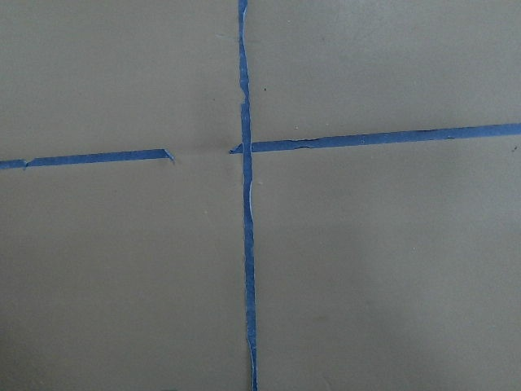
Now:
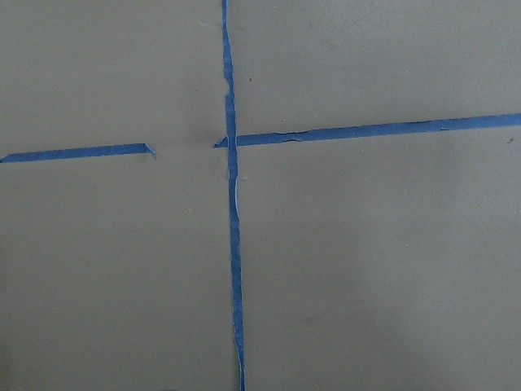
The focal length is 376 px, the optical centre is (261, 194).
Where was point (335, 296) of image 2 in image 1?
[345, 297]
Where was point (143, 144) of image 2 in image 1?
[163, 150]
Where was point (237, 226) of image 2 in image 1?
[251, 229]
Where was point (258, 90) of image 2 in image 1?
[272, 100]
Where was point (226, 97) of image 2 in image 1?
[242, 106]
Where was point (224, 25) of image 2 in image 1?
[240, 38]
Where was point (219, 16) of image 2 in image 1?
[236, 29]
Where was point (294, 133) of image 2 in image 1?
[306, 140]
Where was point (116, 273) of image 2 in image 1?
[134, 272]
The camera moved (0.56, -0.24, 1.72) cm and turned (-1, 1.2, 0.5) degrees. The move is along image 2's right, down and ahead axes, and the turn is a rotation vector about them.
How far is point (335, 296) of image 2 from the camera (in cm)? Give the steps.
In image 1: (345, 297)
Lens distortion: small
With the camera's turn undone = (345, 297) rotated by (1, -1.2, -0.5) degrees = (337, 289)
Parallax in y = 289 - 296 = -7 px, too small to triangulate
Depth: about 34.7 cm
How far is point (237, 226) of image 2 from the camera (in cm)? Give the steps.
In image 1: (251, 229)
Lens distortion: small
With the camera's turn undone = (251, 229) rotated by (1, -1.2, -0.5) degrees = (243, 223)
Parallax in x = 243 - 237 = 6 px, too small to triangulate
Depth: about 36.5 cm
